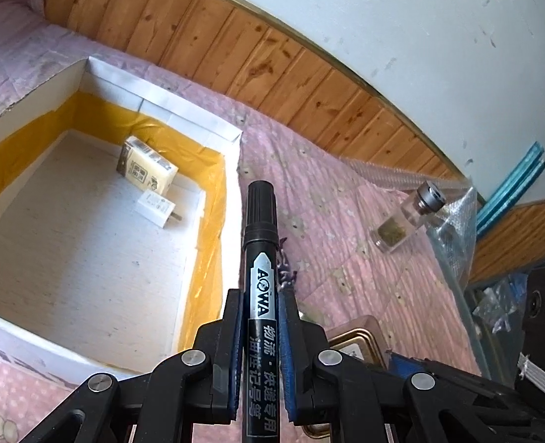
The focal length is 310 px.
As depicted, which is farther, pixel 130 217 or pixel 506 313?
pixel 506 313

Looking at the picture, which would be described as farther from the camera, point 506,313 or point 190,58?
point 506,313

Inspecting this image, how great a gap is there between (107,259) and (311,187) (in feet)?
1.508

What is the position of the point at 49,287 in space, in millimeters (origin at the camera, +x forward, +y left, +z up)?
(222, 204, -62)

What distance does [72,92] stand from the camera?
0.287 metres

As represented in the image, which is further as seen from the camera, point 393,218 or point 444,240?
point 444,240

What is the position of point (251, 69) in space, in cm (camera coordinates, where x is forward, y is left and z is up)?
(65.4, 4.5, 35.6)

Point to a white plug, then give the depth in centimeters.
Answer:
[157, 208], 33.7 centimeters

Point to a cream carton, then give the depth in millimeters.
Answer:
(147, 165), 335 millimeters

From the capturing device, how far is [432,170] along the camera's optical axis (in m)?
0.916

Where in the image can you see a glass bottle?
[408, 217]

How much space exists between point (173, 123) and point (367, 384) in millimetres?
352

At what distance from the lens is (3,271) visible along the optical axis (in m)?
0.197

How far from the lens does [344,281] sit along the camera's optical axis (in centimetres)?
50.5

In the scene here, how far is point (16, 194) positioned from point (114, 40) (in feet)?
1.650

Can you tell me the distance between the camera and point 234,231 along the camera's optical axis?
248mm

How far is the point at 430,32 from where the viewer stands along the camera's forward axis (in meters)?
0.593

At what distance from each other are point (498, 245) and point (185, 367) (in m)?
1.737

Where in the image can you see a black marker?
(260, 267)

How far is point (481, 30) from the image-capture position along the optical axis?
56.9cm

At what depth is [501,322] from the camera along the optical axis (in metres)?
1.368
